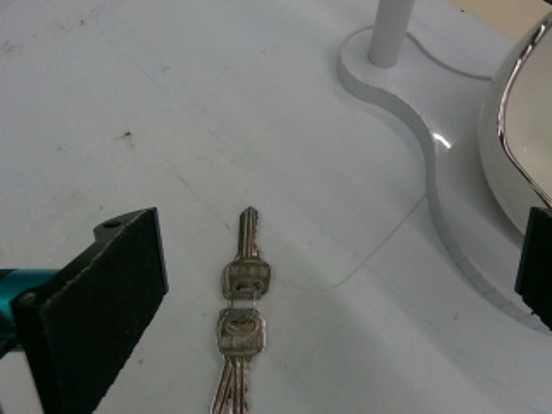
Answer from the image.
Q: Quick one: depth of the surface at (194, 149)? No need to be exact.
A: 24 cm
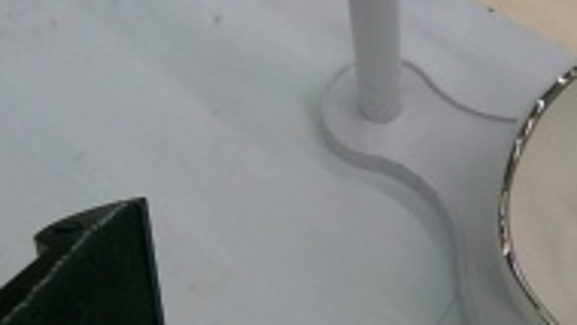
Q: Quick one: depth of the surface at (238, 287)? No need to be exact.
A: 31 cm
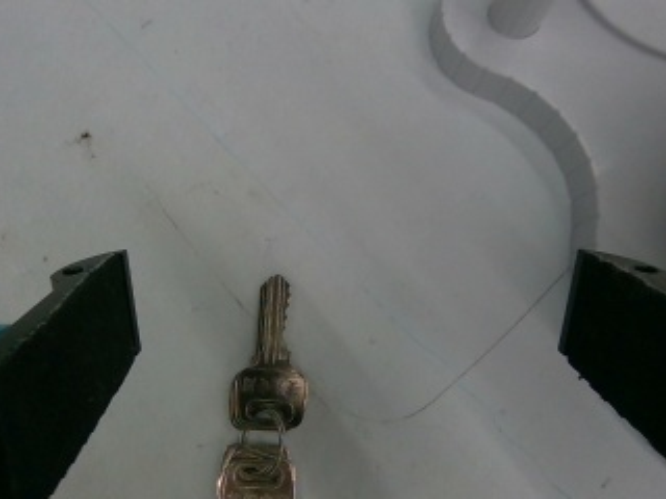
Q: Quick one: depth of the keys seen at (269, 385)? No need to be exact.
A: 15 cm
